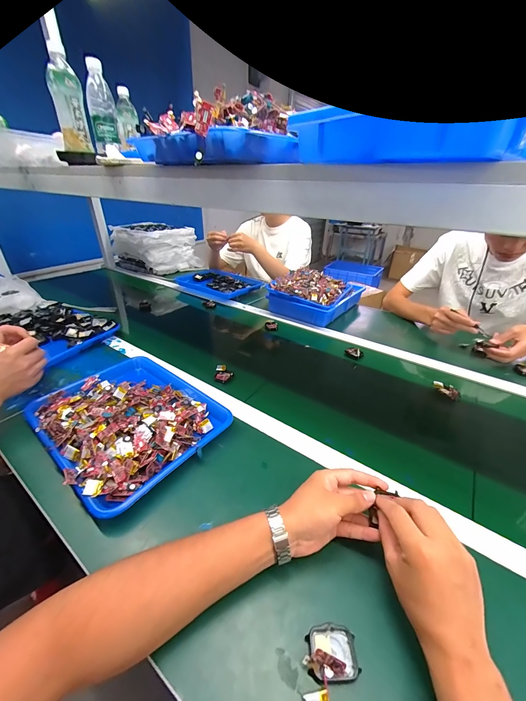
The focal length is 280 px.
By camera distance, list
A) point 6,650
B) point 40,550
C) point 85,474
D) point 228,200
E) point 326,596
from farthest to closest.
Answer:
1. point 40,550
2. point 228,200
3. point 85,474
4. point 326,596
5. point 6,650

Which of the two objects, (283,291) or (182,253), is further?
(182,253)

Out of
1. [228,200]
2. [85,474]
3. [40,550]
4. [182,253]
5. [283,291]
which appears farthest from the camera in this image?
[182,253]

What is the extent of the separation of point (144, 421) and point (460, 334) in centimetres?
96.9

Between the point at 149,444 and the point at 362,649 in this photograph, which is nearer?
the point at 362,649

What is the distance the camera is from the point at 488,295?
868 mm

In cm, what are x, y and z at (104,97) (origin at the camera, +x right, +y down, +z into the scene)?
(-39.0, -62.2, 68.4)

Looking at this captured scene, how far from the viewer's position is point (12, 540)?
20.27 inches

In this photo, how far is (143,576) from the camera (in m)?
0.265

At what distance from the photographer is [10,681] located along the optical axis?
0.661 ft

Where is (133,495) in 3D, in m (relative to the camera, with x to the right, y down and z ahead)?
(-0.174, 0.196, 0.376)

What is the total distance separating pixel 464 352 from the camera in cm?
79.7

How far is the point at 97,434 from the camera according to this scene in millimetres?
431

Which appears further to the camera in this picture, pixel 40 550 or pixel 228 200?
pixel 40 550

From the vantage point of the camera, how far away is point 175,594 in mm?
262

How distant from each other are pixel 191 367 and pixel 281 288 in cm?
145.3

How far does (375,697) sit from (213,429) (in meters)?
0.349

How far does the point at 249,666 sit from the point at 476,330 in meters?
0.811

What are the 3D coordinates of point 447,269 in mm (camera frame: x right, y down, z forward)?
(614, -270, 923)

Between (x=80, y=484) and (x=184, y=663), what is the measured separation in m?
0.240

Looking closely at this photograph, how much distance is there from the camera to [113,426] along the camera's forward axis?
0.438 m

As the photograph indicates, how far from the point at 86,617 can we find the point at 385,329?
898 millimetres

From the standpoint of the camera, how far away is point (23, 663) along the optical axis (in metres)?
0.211
